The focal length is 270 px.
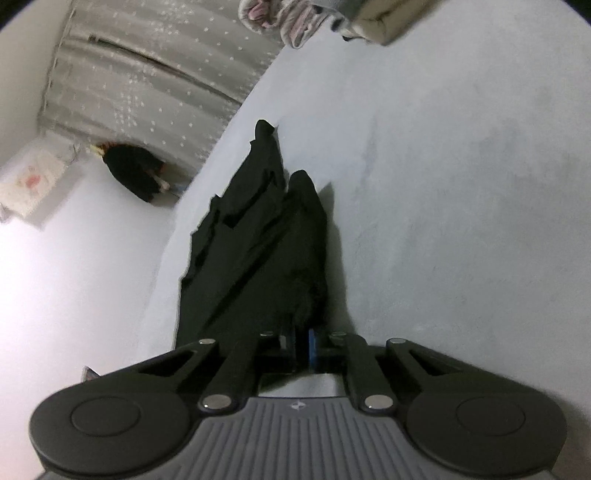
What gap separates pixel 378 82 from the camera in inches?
8.18

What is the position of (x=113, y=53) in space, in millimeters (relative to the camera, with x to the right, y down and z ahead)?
(-1716, -1891, 1596)

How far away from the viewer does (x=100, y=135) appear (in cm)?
221.9

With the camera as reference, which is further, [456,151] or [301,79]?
[301,79]

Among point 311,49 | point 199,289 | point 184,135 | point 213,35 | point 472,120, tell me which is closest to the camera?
point 472,120

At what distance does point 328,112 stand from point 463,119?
0.192 meters

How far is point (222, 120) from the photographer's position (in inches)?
91.81

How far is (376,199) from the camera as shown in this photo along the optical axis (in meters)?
0.156

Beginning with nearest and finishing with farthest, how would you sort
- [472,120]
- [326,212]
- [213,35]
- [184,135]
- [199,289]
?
1. [472,120]
2. [326,212]
3. [199,289]
4. [213,35]
5. [184,135]

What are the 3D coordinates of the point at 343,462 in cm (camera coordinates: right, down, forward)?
(0.8, 3.6, 3.8)

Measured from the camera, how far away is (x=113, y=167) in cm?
231.0

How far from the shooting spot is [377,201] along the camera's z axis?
6.08 inches

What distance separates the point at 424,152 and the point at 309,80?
0.362m

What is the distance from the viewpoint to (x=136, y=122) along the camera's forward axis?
2.199 meters

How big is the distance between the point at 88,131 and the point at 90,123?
10.6 centimetres

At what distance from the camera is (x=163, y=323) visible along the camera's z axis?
26.73 inches

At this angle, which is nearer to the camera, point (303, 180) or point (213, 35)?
point (303, 180)

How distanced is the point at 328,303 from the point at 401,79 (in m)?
0.184

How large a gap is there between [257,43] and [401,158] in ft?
7.978

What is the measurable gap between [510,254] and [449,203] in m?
0.040

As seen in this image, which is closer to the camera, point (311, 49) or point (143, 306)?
point (311, 49)

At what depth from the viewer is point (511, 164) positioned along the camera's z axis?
0.268 ft

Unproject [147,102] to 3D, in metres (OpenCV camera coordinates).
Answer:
(-1.435, -1.484, 2.070)
